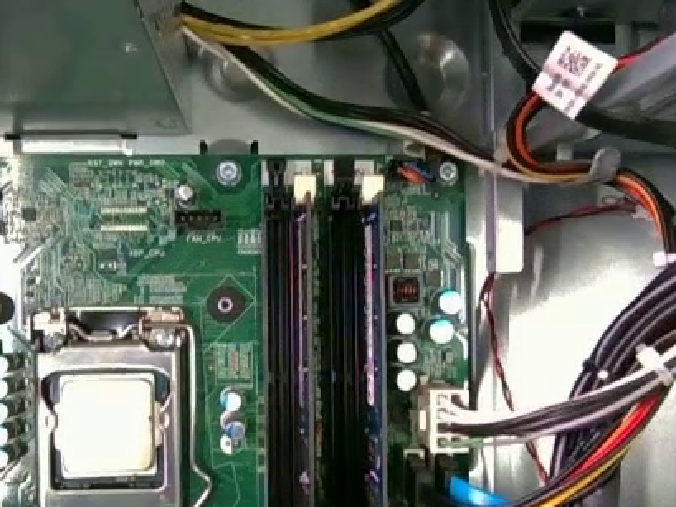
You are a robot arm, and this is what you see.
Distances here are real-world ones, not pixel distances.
Q: Find the distance between point (463,177) and point (617,213).
A: 0.064m
Q: Find the distance between point (412,152) and point (180,220).
A: 0.079m
Q: Find the distance between point (250,146) and point (417,436).
A: 0.112m
Q: Distance of point (250,146) from the lens?
A: 0.227m
